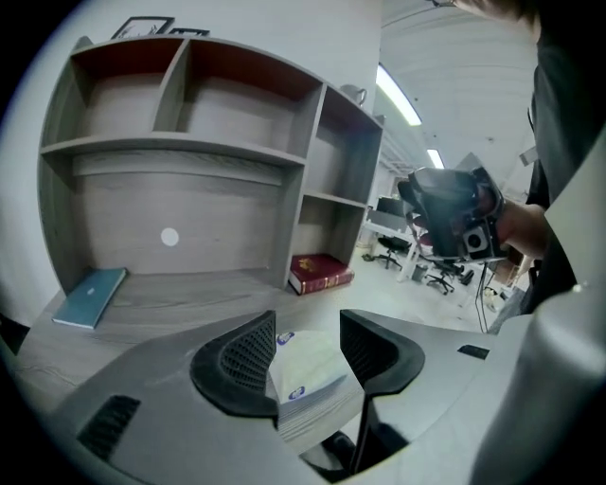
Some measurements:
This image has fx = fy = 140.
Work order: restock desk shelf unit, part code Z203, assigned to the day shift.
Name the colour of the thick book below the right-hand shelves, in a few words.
Dark red
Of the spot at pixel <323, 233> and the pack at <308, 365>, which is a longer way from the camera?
Ranking the spot at pixel <323, 233> and the pack at <308, 365> by depth, the farther comes out as the spot at pixel <323, 233>.
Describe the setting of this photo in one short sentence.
It is an indoor office or lab space with a wooden shelf unit on a desk and office chairs in the background.
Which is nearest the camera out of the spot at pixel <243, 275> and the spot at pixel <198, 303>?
Comparing the spot at pixel <243, 275> with the spot at pixel <198, 303>, the nearer to the camera is the spot at pixel <198, 303>.
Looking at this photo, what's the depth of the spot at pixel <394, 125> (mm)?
The camera sees the spot at pixel <394, 125> at a depth of 2100 millimetres.
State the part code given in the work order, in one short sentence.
The part code in the work order is Z203.
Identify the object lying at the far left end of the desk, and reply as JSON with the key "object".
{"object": "book"}
